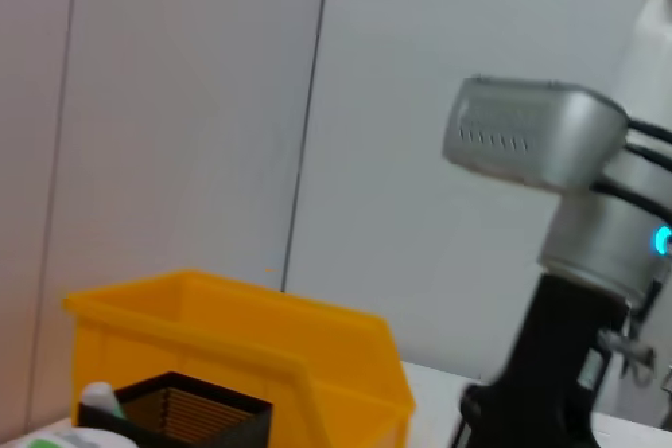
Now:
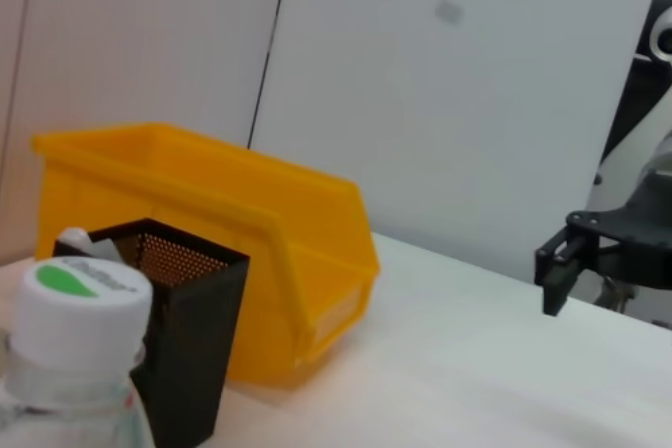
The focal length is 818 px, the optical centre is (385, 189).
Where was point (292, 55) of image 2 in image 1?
[321, 192]
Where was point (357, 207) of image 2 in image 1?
[387, 342]
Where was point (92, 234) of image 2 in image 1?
[118, 392]
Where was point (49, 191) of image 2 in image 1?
[79, 349]
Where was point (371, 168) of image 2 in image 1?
[406, 298]
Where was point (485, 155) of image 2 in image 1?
[520, 276]
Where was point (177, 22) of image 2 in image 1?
[205, 171]
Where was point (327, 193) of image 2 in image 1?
[357, 329]
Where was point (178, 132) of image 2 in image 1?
[207, 279]
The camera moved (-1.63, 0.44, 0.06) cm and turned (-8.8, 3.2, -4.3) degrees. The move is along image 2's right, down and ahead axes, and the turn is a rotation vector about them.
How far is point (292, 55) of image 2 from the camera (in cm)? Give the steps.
Same point in image 1: (321, 192)
Lens distortion: small
Corrected for the turn = (321, 192) rotated by (8.8, -3.2, 4.3) degrees = (278, 58)
Shift in x = 278 - 292 = -14 px
Pixels from centre = 278 - 385 = -107 px
Depth = (focal length * move right - pixels from centre * move ahead) / shift = (818 * (-1.63) - (-107) * 0.06) / (-14) = (-1333.34 - (-6.42)) / (-14) = -1326.92 / (-14) = 94.8 cm
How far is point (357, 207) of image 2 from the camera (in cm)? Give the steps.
Same point in image 1: (387, 342)
Lens distortion: small
Corrected for the turn = (387, 342) rotated by (8.8, -3.2, 4.3) degrees = (335, 213)
Shift in x = 335 - 357 = -22 px
Pixels from centre = 335 - 385 = -50 px
Depth = (focal length * move right - pixels from centre * move ahead) / shift = (818 * (-1.63) - (-50) * 0.06) / (-22) = (-1333.34 - (-3)) / (-22) = -1330.34 / (-22) = 60.5 cm
